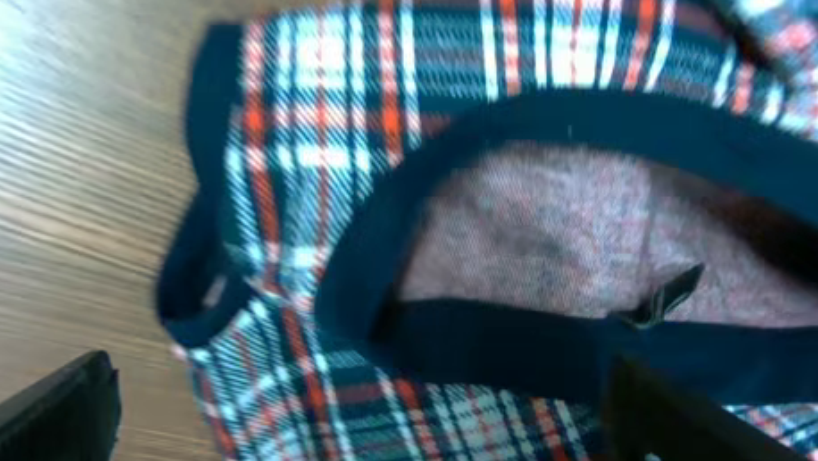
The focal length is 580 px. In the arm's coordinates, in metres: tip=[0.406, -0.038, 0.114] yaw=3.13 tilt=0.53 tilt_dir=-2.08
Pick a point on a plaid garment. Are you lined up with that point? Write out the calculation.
Plaid garment: at (367, 68)
Where the gripper would land: (296, 301)
Error right in the picture ≈ 0.020 m
Error up in the picture ≈ 0.065 m
Picture right, in the arm's axes = (cos(yaw), sin(yaw)) = (cos(3.13), sin(3.13)) = (-1.000, 0.012)
Picture up, in the arm's axes = (-sin(yaw), cos(yaw)) = (-0.012, -1.000)
Move = error right · picture right + error up · picture up = 0.020 · (-1.000, 0.012) + 0.065 · (-0.012, -1.000) = (-0.021, -0.065) m
New position = tip + move = (0.406, -0.038) + (-0.021, -0.065) = (0.385, -0.103) m
Length of the move = √((-0.021)² + (-0.065)²) = 0.068 m
Lined up (within 0.02 m)? 0.068 ≥ 0.02, so no
